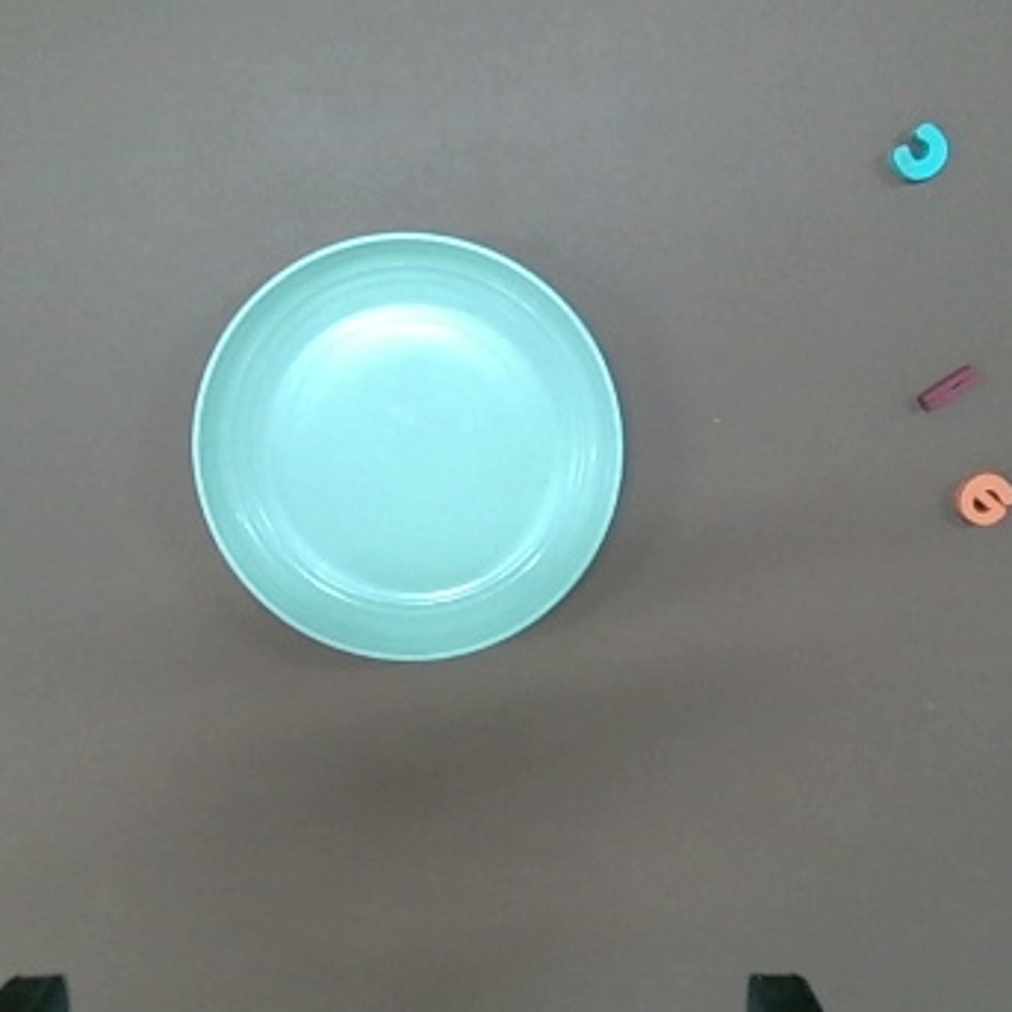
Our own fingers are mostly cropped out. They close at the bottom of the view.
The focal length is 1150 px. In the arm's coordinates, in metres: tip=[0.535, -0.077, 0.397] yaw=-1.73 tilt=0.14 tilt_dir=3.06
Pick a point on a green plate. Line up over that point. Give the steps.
Green plate: pixel (405, 420)
Where the gripper would land: (452, 507)
Gap right in the image: about -0.021 m
Gap up in the image: about 0.042 m
Image right, in the arm's axes = (cos(yaw), sin(yaw)) = (cos(-1.73), sin(-1.73)) = (-0.159, -0.987)
Image up, in the arm's axes = (-sin(yaw), cos(yaw)) = (0.987, -0.159)
Move = gap right * image right + gap up * image up = -0.021 * (-0.159, -0.987) + 0.042 * (0.987, -0.159) = (0.045, 0.014) m
Goal = tip + move = (0.535, -0.077) + (0.045, 0.014) = (0.580, -0.063) m
Length of the move = sqrt(0.045^2 + 0.014^2) = 0.047 m
Already lined up (within 0.02 m)? 0.047 >= 0.02, so no
